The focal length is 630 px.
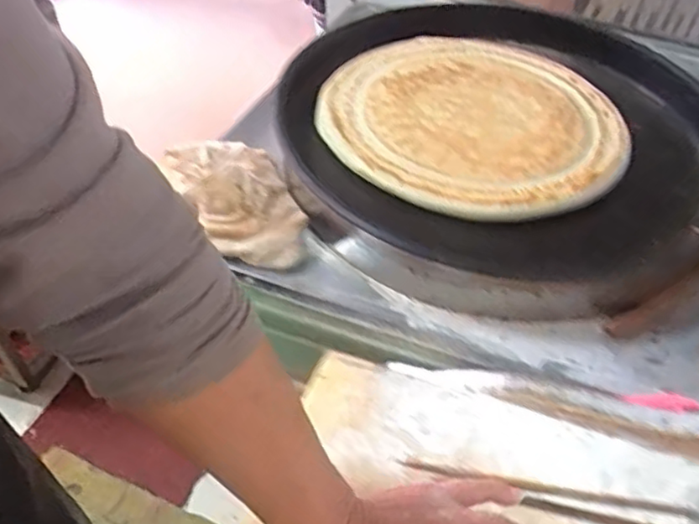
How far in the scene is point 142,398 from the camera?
345 millimetres

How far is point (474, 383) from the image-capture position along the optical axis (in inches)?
21.80

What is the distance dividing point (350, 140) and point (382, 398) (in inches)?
12.94

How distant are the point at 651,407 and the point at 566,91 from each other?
0.471m

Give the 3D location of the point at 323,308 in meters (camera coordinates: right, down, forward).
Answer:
(-0.025, 0.046, 0.628)

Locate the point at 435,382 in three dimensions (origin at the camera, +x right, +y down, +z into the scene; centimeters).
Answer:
(7.8, 10.9, 56.2)

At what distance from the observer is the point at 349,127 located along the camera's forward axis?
2.502 feet

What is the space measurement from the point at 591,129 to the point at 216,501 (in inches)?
39.63

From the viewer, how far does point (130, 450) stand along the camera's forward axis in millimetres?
1398

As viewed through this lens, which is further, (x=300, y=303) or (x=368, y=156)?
(x=368, y=156)

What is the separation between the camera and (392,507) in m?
0.413

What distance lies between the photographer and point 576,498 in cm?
48.2

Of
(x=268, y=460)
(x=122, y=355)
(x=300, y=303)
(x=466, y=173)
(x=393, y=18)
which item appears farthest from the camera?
(x=393, y=18)

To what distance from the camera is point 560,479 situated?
495mm

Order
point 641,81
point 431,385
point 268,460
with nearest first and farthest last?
point 268,460
point 431,385
point 641,81

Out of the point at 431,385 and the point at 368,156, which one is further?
the point at 368,156

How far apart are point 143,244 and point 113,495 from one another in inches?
44.25

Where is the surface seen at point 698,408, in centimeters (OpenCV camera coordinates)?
(28.4, 11.9, 49.7)

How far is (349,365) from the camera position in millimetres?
569

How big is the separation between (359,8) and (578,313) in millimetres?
717

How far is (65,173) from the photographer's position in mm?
305

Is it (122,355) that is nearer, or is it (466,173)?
(122,355)

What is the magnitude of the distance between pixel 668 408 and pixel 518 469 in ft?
0.441
